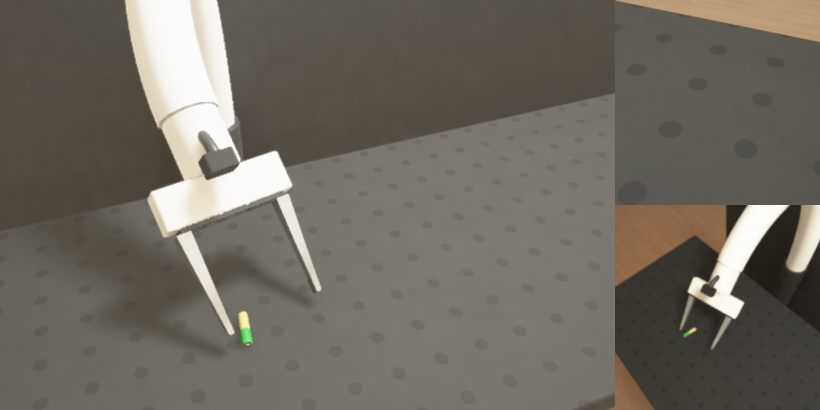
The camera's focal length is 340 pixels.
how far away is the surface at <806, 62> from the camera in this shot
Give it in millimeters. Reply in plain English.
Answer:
In this image, the depth of the surface at <806, 62> is roughly 287 millimeters.
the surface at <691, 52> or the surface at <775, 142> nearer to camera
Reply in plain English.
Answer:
Checking the surface at <691, 52> against the surface at <775, 142>, the one with less depth is the surface at <775, 142>.
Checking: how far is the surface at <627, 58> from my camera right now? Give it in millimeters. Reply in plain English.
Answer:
The scene depth at the surface at <627, 58> is 281 millimeters.
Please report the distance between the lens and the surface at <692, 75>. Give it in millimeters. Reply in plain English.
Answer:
The surface at <692, 75> is at a depth of 268 millimeters.
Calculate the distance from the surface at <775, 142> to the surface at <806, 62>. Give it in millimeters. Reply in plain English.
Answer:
The distance of the surface at <775, 142> from the surface at <806, 62> is about 99 millimeters.
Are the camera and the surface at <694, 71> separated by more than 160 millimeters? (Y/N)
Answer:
Y
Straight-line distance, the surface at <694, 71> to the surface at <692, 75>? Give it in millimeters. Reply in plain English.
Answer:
Measured in 3D, the distance from the surface at <694, 71> to the surface at <692, 75> is 5 millimeters.
